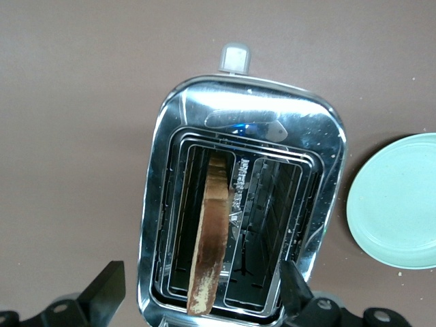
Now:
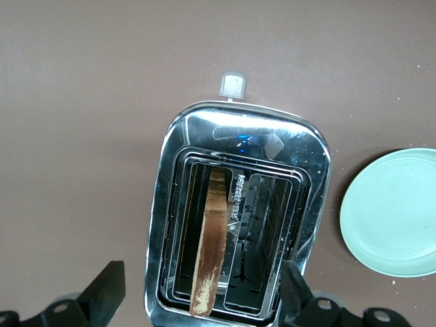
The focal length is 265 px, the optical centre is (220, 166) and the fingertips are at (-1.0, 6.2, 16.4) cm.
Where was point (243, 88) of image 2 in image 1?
[247, 62]
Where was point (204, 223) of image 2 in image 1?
[203, 214]
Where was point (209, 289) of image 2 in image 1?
[208, 288]
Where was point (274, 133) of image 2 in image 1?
[283, 112]
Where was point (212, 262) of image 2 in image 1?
[212, 258]
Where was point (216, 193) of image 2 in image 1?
[217, 179]
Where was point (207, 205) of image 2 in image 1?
[206, 193]
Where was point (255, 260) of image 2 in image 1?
[257, 252]
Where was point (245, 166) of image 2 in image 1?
[249, 149]
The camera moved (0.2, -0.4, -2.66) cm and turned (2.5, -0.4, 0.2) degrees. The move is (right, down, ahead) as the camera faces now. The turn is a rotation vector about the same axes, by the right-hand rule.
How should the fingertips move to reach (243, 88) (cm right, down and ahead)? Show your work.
In image 1: (247, 62)
Lens distortion: small
Corrected for the turn = (247, 62) rotated by (-2.5, 0.4, -0.2) degrees = (248, 75)
Disparity in y = 75 − 88 = -13 px
Pixels from centre = 75 − 166 = -91 px
Depth = (focal length × move down − pixels from centre × move ahead) ÷ disparity = (265 × (-0.4) − (-91) × (-2.66)) ÷ (-13) = (-106 − 242.06) ÷ (-13) = -348.06 ÷ (-13) = 26.8 cm
Right of the camera = (x − centre x) × depth ÷ focal length = (243 − 220) × 26.8 ÷ 265 = 2.3 cm
Down from the camera = (y − centre y) × depth ÷ focal length = (88 − 166) × 26.8 ÷ 265 = -7.9 cm
Offset = (right, down, depth) − fingertips = (2.3, -7.9, 26.8) − (-1.0, 6.2, 16.4) = (3.3, -14.1, 10.4) cm
Between the fingers? no
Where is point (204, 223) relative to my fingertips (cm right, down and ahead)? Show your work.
In image 1: (203, 214)
Lens distortion: small
Corrected for the turn = (203, 214) rotated by (-2.5, 0.4, -0.2) degrees = (205, 226)
Disparity in y = 226 − 223 = 3 px, too small to triangulate
Estimated depth ≈ 20.6 cm
Right of the camera = (x − centre x) × depth ÷ focal length = (204 − 220) × 20.6 ÷ 265 = -1.2 cm
Down from the camera = (y − centre y) × depth ÷ focal length = (223 − 166) × 20.6 ÷ 265 = 4.4 cm
Offset = (right, down, depth) − fingertips = (-1.2, 4.4, 20.6) − (-1.0, 6.2, 16.4) = (-0.2, -1.8, 4.2) cm
Between the fingers? no
